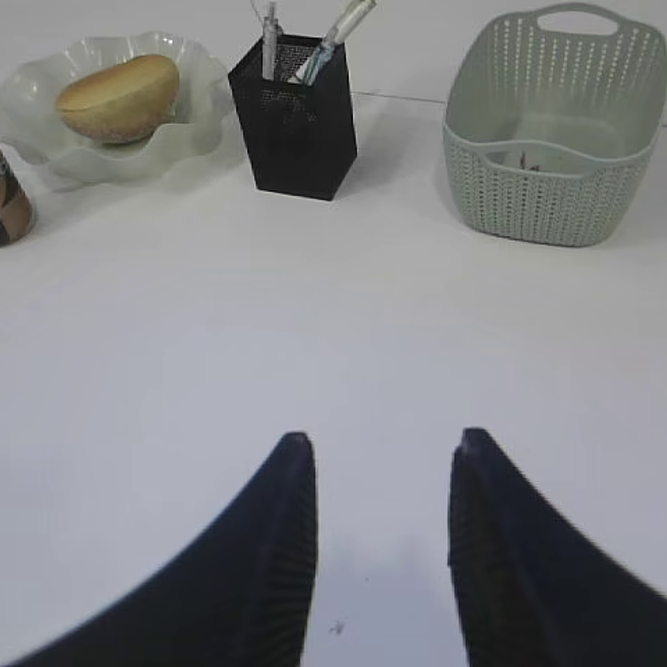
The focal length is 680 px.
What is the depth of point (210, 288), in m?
0.516
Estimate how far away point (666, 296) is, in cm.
48.3
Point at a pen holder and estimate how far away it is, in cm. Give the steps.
Location: (298, 131)
Edge pixels: (284, 35), (301, 195)
Span in the image = √((301 − 284)² + (195 − 35)²) = 161 px
Physical span ≈ 12.8 cm
Depth = focal length × physical span / span in the image = 680 × 12.8 / 161 = 54.1 cm
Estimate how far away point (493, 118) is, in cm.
61.4
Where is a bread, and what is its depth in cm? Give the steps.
Location: (116, 104)
Edge pixels: (66, 124), (178, 83)
Span in the image = √((178 − 66)² + (124 − 83)²) = 119 px
Physical span ≈ 10.6 cm
Depth = focal length × physical span / span in the image = 680 × 10.6 / 119 = 60.6 cm
